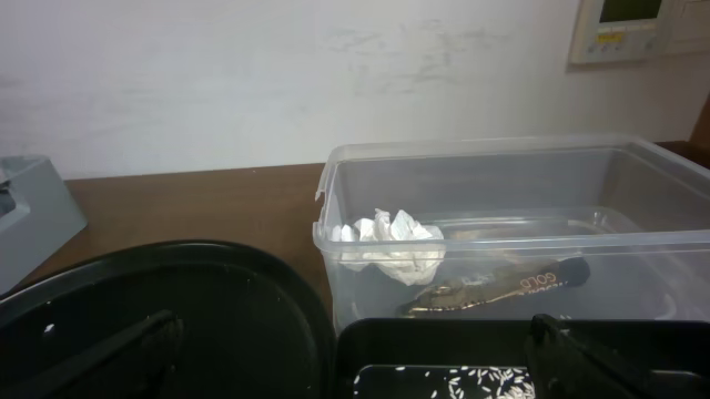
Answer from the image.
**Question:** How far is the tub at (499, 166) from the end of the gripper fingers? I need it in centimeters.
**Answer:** 36.1 cm.

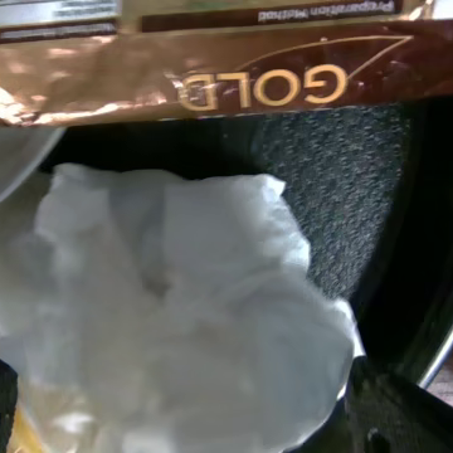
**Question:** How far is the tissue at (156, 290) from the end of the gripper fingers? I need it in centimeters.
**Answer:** 2.0 cm.

